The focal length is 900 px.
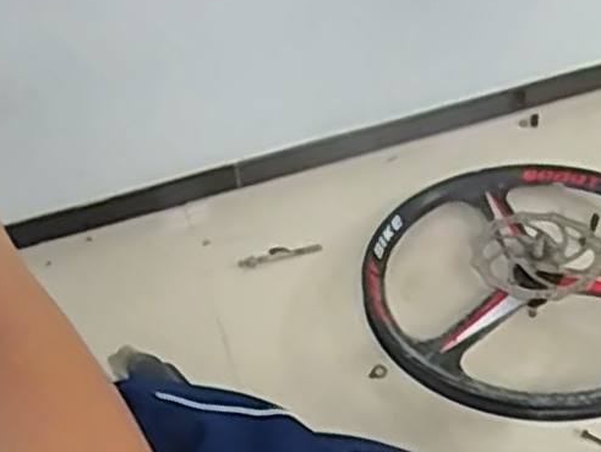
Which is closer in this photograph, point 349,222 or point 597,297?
point 597,297

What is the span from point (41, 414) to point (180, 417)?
0.493 ft

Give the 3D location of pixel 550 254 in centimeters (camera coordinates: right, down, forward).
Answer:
(29.4, 3.4, 105.8)

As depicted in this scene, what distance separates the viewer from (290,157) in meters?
1.278

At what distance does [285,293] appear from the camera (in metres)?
1.176

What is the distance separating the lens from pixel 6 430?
34.7 cm

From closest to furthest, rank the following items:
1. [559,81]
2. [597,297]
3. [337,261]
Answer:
1. [597,297]
2. [337,261]
3. [559,81]

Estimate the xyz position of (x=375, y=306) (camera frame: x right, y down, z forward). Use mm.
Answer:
(91, 98, 1084)

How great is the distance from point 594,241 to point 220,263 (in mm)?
477

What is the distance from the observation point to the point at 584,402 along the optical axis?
0.931m

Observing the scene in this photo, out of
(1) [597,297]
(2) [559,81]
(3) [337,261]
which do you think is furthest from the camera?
(2) [559,81]

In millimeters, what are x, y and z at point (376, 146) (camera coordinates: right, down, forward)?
(104, -108, 1250)

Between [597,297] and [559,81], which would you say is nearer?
[597,297]

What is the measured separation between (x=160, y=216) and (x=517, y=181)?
1.605 feet

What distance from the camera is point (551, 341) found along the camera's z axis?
1.116 m

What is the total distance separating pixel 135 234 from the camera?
123.7cm

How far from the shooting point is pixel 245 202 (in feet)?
4.101

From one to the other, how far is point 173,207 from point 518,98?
1.743 ft

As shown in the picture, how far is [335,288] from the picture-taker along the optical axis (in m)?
1.162

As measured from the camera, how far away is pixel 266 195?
126.7 cm

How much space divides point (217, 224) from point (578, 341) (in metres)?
0.499

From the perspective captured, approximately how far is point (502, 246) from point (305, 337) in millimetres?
272
